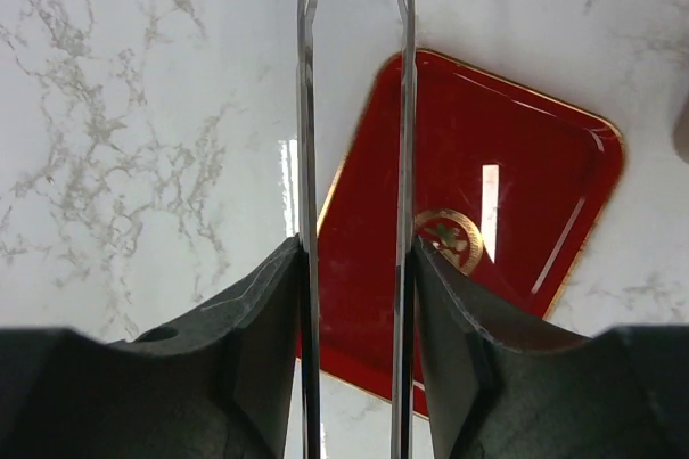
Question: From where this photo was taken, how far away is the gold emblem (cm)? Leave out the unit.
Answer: 31.4

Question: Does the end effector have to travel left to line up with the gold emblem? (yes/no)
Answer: no

